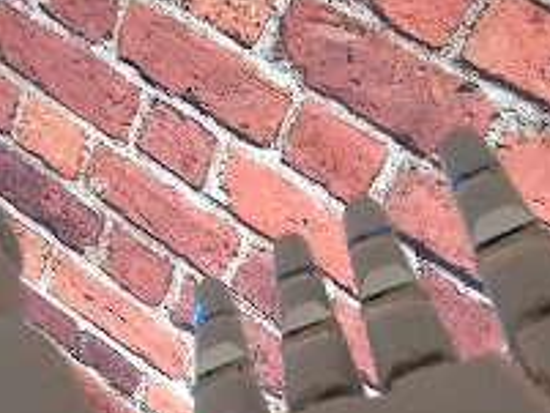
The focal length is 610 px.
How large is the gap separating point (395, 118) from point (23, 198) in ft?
1.402

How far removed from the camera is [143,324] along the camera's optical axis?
0.658 m

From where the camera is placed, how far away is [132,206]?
628 mm

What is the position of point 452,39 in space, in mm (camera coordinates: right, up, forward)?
(133, 114, 482)

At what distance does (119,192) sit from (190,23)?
0.582 ft

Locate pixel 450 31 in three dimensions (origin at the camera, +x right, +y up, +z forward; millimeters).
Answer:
(131, 119, 480)

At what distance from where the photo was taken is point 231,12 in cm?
54.3

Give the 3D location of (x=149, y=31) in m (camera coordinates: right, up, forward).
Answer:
(-0.119, 0.148, 0.576)

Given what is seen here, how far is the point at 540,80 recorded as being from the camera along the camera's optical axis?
465mm

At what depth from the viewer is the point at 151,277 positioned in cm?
63.8

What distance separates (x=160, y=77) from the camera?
1.911ft

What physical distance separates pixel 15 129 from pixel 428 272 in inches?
18.08

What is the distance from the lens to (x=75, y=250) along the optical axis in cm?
67.3

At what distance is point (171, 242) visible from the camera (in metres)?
0.619

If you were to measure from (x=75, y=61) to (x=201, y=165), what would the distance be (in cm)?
16.5

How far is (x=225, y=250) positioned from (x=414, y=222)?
185 millimetres

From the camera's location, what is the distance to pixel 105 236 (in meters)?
0.650
